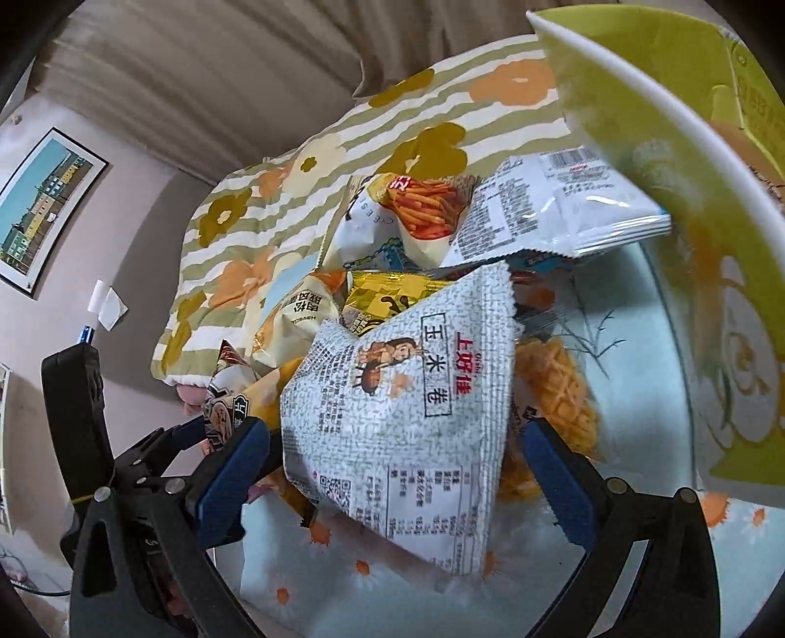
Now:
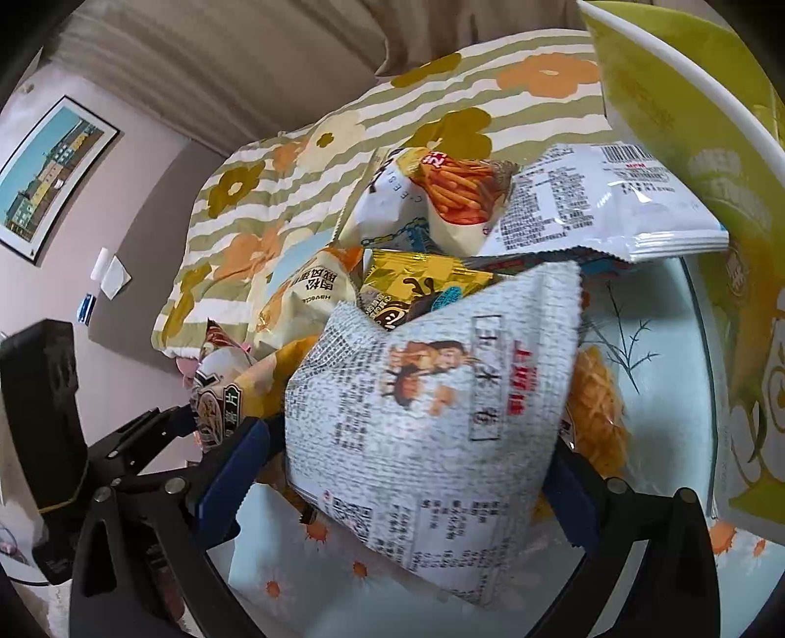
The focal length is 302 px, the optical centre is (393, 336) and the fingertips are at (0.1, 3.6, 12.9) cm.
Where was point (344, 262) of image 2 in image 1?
[328, 285]
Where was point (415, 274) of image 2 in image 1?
[391, 293]
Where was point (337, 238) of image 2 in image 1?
[321, 264]
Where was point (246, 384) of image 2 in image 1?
[253, 394]
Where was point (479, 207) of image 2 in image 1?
[444, 222]
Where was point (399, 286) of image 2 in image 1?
[377, 305]
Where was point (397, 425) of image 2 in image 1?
[366, 408]
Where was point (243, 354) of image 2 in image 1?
[251, 370]
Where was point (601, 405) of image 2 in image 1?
[566, 390]
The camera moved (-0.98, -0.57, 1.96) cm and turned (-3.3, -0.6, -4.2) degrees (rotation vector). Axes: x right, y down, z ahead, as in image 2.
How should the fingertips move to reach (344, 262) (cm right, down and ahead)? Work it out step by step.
Same point in image 1: (328, 285)
Lens distortion: small
Without the rotation = (328, 285) rotated by (3.3, 0.6, 4.2) degrees = (335, 262)
Shift in x = 335 - 344 = -9 px, too small to triangulate
Estimated depth ≈ 20.9 cm
Right of the camera = (x - centre x) * depth / focal length = (344 - 393) * 20.9 / 302 = -3.4 cm
Down from the camera = (y - centre y) * depth / focal length = (262 - 336) * 20.9 / 302 = -5.1 cm
From the fingertips = (right, down, depth) - fingertips = (-3.4, -5.1, 20.9) - (0.1, 3.6, 12.9) = (-3.5, -8.7, 8.0) cm
Is that point where the fingertips would close? no
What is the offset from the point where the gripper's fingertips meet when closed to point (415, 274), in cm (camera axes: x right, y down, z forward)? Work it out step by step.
Same point in image 1: (391, 293)
Lens distortion: small
Without the rotation = (391, 293) rotated by (3.3, 0.6, 4.2) degrees = (398, 275)
Shift in x = 398 - 415 = -17 px
Pixels from centre = 398 - 393 = 5 px
Depth = (focal length * move right - pixels from centre * move ahead) / shift = (302 * (-0.98) - 5 * 1.96) / (-17) = (-295.96 - 9.8) / (-17) = -305.76 / (-17) = 18.0 cm
Right of the camera = (x - centre x) * depth / focal length = (415 - 393) * 18.0 / 302 = 1.3 cm
Down from the camera = (y - centre y) * depth / focal length = (274 - 336) * 18.0 / 302 = -3.7 cm
From the fingertips = (right, down, depth) - fingertips = (1.3, -3.7, 18.0) - (0.1, 3.6, 12.9) = (1.2, -7.3, 5.1) cm
Is that point where the fingertips would close? no
